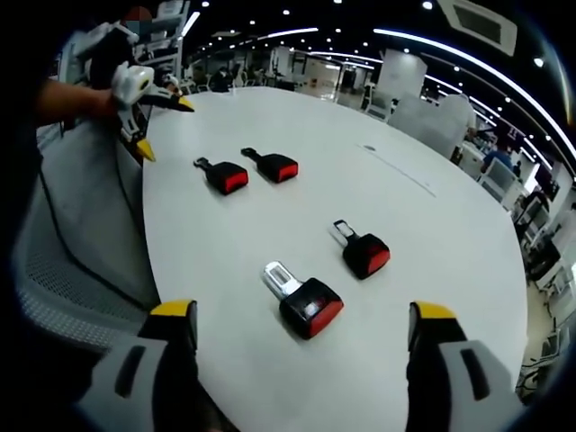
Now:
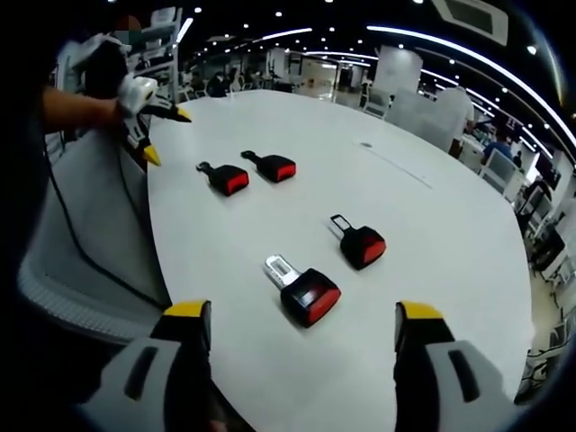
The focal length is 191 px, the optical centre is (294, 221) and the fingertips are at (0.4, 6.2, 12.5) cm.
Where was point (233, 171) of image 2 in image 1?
[232, 169]
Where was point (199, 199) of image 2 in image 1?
[195, 197]
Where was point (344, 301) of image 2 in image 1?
[346, 313]
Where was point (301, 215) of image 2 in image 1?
[303, 219]
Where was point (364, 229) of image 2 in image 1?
[368, 236]
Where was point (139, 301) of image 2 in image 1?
[128, 307]
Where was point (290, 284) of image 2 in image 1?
[290, 295]
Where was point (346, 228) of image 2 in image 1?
[350, 235]
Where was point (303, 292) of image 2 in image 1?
[304, 304]
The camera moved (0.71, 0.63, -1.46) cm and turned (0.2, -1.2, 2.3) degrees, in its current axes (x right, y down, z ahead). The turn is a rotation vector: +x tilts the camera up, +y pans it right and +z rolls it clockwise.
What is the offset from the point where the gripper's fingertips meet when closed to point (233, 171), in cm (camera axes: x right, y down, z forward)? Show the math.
Match in image 1: (232, 169)
Lens distortion: small
Corrected for the turn = (232, 169) rotated by (-0.2, 1.2, -2.3) degrees = (234, 172)
Parallax in x = 234 - 233 = 1 px, too small to triangulate
Depth: about 30.6 cm
Right of the camera: about -10.3 cm
Down from the camera: about -8.5 cm
Offset = (right, down, depth) - fingertips = (-10.3, -8.5, 30.6) - (0.4, 6.2, 12.5) = (-10.7, -14.7, 18.1) cm
Between the fingers? no
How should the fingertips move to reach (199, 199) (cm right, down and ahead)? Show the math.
Match in image 1: (195, 197)
Lens distortion: small
Corrected for the turn = (195, 197) rotated by (-0.2, 1.2, -2.3) degrees = (199, 202)
Parallax in y = 202 - 199 = 3 px, too small to triangulate
Depth: about 29.7 cm
Right of the camera: about -16.3 cm
Down from the camera: about -3.7 cm
Offset = (right, down, depth) - fingertips = (-16.3, -3.7, 29.7) - (0.4, 6.2, 12.5) = (-16.7, -9.9, 17.2) cm
Between the fingers? no
